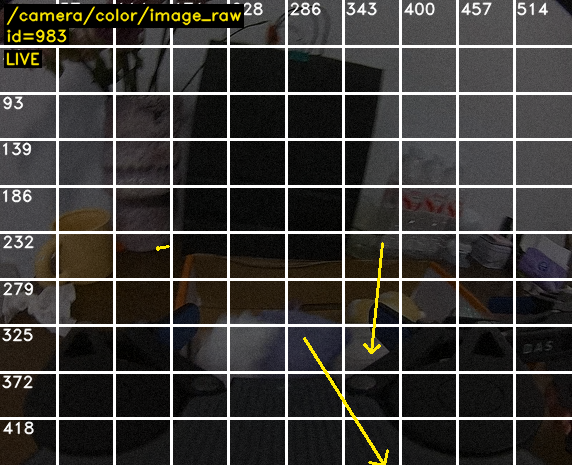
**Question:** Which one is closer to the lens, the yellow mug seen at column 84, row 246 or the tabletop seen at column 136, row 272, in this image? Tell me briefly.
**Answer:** Closer: the yellow mug

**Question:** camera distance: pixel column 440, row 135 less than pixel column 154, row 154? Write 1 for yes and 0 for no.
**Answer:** 0

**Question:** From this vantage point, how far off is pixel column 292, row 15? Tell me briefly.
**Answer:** Looks like 34.8 cm.

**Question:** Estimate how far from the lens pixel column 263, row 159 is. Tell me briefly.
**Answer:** 35.6 cm.

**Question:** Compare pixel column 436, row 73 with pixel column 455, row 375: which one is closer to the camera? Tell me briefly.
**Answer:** Should be pixel column 455, row 375.

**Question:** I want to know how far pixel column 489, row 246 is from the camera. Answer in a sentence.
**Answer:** Pixel column 489, row 246 sits about 54.6 cm away.

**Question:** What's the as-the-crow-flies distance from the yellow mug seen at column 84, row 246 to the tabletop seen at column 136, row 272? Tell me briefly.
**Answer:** Approximately 9.0 cm.

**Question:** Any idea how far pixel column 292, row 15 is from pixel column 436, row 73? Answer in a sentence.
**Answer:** It comes to 31.4 cm.

